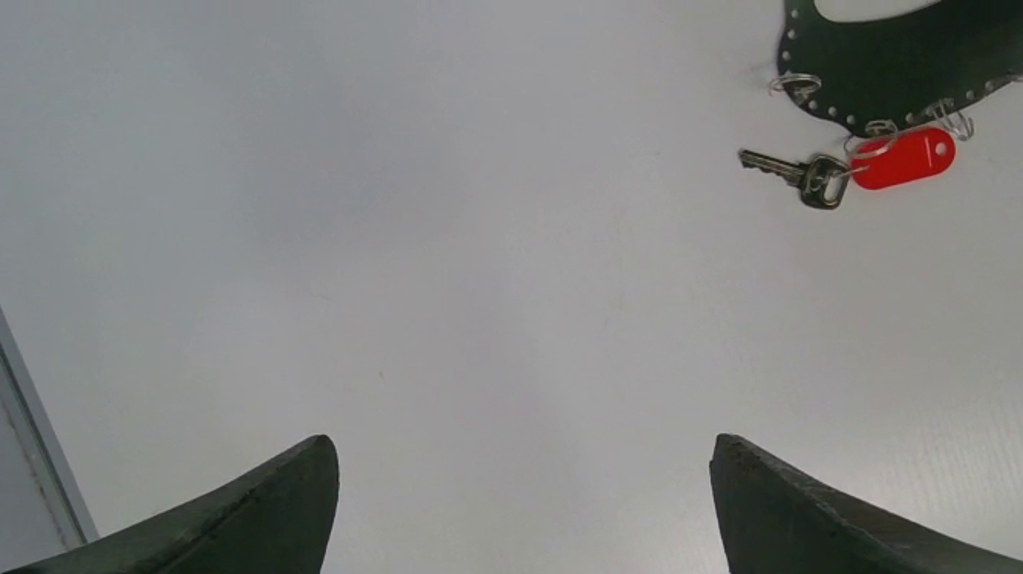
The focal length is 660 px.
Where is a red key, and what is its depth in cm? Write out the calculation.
Location: (916, 159)
Edges: (853, 170), (955, 145)
Apparent size = √((955 − 853)² + (170 − 145)²) = 105 px
Real size ≈ 4.9 cm
Distance = focal length × real size ÷ apparent size = 660 × 4.9 ÷ 105 = 30.8 cm
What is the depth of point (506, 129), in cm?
32.3
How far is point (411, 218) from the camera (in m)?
0.330
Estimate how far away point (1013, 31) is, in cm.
30.4
